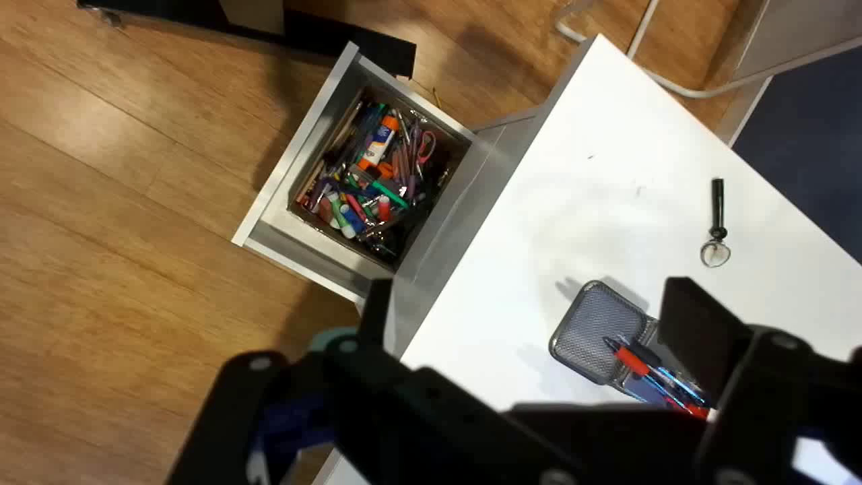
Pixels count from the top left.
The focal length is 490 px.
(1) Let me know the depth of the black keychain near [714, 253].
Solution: The black keychain near [714, 253] sits 57 centimeters from the camera.
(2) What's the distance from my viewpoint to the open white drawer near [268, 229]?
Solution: The range from the camera to the open white drawer near [268, 229] is 76 centimeters.
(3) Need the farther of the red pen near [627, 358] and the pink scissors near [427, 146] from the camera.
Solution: From the camera's viewpoint, the farther of the red pen near [627, 358] and the pink scissors near [427, 146] is the pink scissors.
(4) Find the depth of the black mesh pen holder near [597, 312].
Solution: The black mesh pen holder near [597, 312] is at a depth of 54 centimeters.
